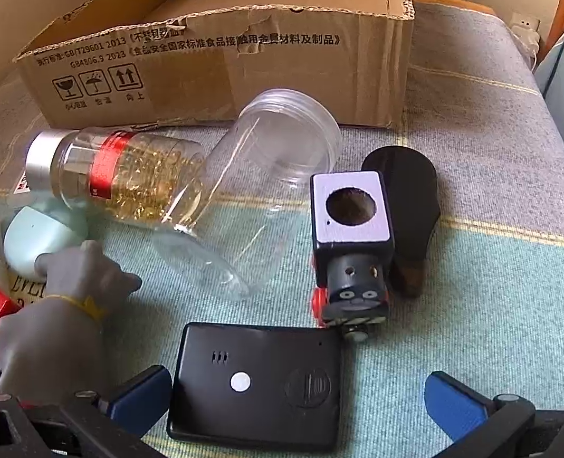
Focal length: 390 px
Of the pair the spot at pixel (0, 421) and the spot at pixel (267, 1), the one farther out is the spot at pixel (267, 1).
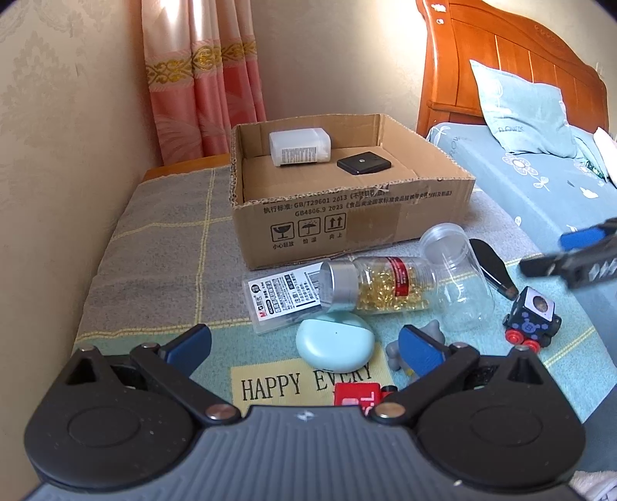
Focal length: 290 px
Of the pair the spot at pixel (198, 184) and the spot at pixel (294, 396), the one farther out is the spot at pixel (198, 184).
